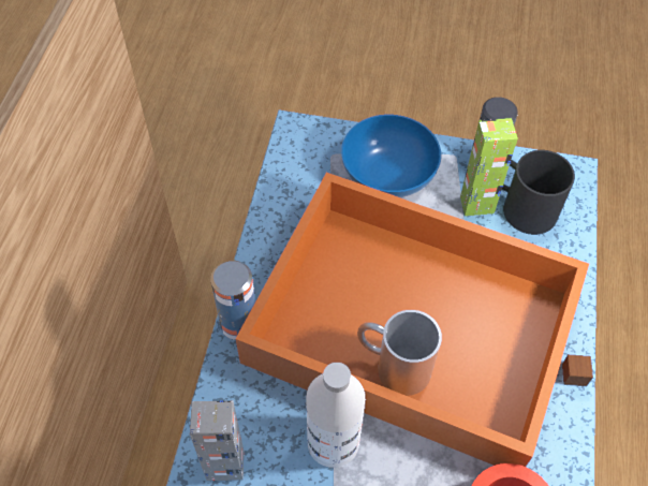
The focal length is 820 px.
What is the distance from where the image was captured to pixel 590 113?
229.9 centimetres

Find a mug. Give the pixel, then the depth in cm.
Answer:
(541, 178), 126.5 cm

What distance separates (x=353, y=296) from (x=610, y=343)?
3.175 feet

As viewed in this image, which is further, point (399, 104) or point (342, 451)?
point (399, 104)

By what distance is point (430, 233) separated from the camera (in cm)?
121.0

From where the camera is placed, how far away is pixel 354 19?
249.7 cm

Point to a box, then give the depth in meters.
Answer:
(487, 165), 1.165 meters

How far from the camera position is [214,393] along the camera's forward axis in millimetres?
1106

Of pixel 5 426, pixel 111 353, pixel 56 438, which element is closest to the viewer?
pixel 5 426

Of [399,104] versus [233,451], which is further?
[399,104]

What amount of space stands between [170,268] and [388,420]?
87.4 centimetres

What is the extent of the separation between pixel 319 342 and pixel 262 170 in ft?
1.055

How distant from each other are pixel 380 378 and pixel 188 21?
5.529 feet

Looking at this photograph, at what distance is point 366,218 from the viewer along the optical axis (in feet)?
4.092

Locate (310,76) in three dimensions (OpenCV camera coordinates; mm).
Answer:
(-38, -480, 2364)

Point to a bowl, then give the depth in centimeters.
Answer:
(392, 155), 132.8 centimeters

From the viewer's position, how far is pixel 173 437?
177.3 centimetres

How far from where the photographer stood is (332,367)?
897 mm

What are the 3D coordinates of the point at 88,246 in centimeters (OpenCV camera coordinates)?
(-37.9, 0.5, 132.9)

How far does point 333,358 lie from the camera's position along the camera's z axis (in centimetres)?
113.2
